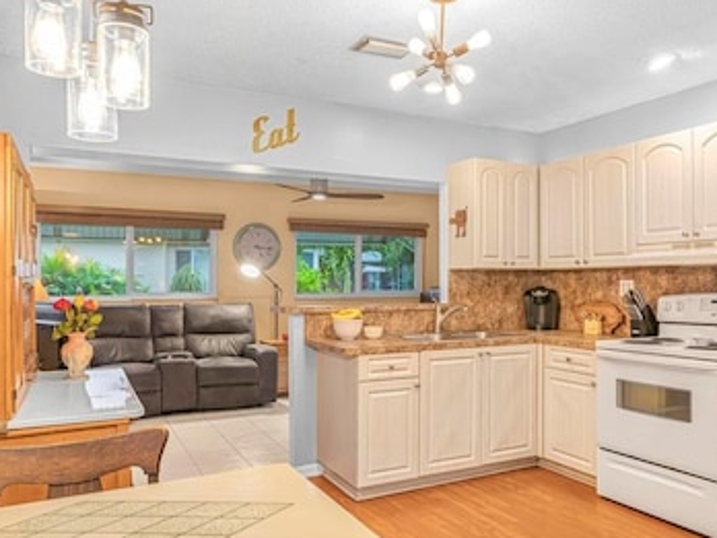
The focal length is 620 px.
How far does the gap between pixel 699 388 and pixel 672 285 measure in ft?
3.40

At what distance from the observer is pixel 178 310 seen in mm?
6727

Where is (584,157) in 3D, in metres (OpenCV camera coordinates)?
(1.52, -0.74, 4.09)

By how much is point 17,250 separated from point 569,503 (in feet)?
9.97

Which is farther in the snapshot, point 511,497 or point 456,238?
point 456,238

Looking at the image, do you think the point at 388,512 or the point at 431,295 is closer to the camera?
the point at 388,512

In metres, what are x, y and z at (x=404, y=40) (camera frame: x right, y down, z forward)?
(0.24, -1.15, 3.12)

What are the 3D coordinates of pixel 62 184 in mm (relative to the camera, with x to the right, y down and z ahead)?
(-3243, -923, 6970)

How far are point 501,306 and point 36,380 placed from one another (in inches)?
123

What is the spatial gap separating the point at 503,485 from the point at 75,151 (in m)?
3.17

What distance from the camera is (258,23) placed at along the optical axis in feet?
9.68

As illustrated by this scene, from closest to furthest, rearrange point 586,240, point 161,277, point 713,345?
point 713,345 < point 586,240 < point 161,277

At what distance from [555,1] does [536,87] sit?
121cm

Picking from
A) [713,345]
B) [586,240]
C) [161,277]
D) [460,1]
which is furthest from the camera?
[161,277]

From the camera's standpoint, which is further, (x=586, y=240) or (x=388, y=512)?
(x=586, y=240)

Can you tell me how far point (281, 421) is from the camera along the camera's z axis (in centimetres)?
570

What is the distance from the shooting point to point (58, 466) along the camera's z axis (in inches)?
64.7

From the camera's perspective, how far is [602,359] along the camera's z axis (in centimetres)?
348

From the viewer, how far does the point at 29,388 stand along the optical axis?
2.79 m

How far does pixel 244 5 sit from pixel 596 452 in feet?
10.1

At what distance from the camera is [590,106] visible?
4.27m

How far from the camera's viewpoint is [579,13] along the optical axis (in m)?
2.80

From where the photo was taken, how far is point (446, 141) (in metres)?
4.60
